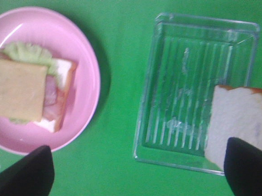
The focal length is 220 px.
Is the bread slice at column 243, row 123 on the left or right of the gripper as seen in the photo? Relative to the gripper, the bread slice at column 243, row 123 is on the right.
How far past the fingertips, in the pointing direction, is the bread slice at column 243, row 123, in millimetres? In the pointing direction, the distance still to close between the jaws and the bread slice at column 243, row 123 is 119 mm.
